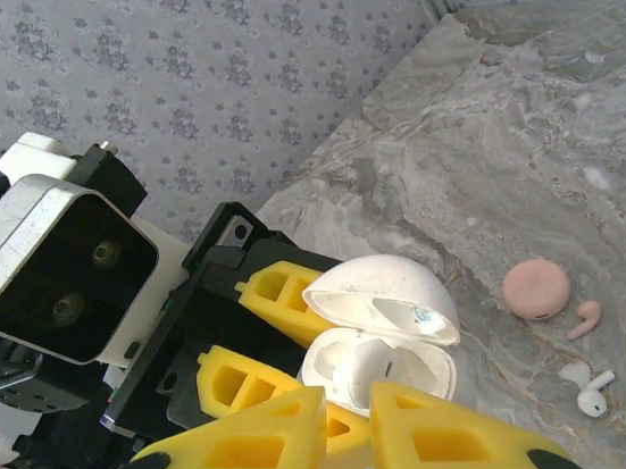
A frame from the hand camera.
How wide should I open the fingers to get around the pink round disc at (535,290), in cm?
around 4.7 centimetres
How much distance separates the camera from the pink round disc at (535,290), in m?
around 0.330 metres
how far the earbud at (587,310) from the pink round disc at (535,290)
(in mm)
around 37 millimetres
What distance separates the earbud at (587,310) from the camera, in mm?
around 308 millimetres
